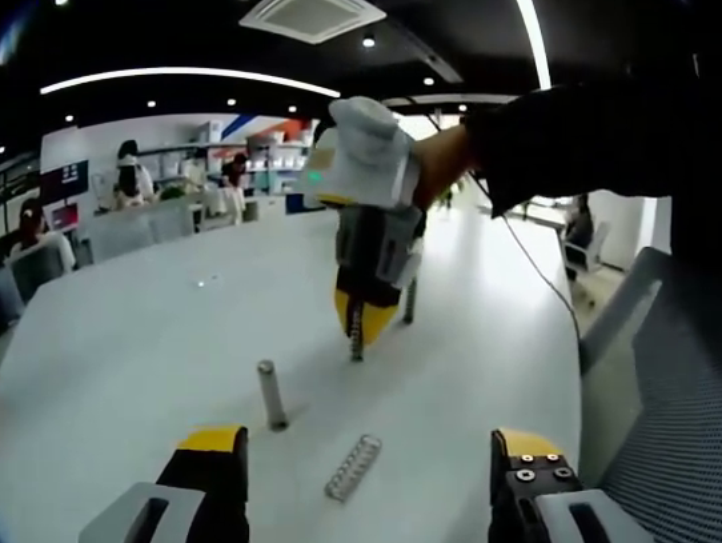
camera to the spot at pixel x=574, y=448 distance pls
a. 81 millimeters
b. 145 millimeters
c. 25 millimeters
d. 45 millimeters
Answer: b
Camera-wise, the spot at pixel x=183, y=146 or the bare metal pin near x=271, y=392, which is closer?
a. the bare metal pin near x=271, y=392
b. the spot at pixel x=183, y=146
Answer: a
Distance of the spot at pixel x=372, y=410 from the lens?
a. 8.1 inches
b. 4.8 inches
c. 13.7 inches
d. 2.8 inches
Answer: a
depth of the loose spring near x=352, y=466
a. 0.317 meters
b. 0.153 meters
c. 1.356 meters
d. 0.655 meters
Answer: b
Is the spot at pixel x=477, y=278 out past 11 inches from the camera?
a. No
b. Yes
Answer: b
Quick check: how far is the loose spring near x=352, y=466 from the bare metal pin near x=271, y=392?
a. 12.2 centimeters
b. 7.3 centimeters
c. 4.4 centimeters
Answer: b
